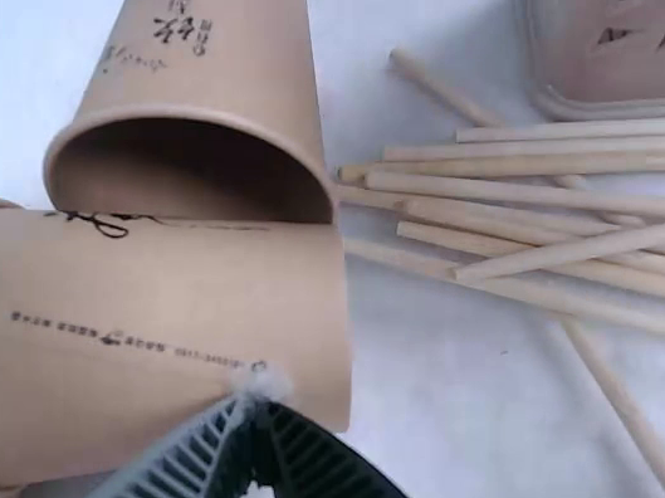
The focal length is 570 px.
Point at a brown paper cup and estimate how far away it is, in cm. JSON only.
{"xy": [240, 111], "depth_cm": 12.4}
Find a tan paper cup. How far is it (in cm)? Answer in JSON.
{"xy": [78, 335], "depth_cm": 11.0}
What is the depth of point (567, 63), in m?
0.17
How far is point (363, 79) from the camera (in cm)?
20.0
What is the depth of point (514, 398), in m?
0.16
